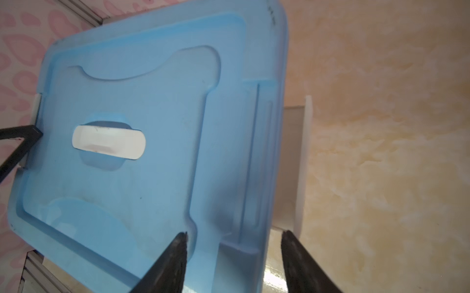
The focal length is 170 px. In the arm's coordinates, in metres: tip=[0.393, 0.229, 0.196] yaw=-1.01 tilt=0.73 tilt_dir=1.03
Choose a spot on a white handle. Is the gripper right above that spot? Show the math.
White handle: pixel (109, 141)
Spot straight below the gripper: (236, 236)
Error right in the image ≈ -0.130 m
Error up in the image ≈ 0.066 m
Image right, in the arm's axes = (cos(yaw), sin(yaw)) = (cos(-1.01), sin(-1.01)) = (0.532, -0.847)
Image up, in the arm's axes = (-sin(yaw), cos(yaw)) = (0.847, 0.532)
Move = error right · image right + error up · image up = -0.130 · (0.532, -0.847) + 0.066 · (0.847, 0.532) = (-0.013, 0.145) m
New position = tip + move = (0.393, 0.229) + (-0.013, 0.145) = (0.380, 0.374) m
Distance to move = √((-0.013)² + 0.145²) = 0.146 m
Lined up (within 0.02 m)? 0.146 ≥ 0.02, so no
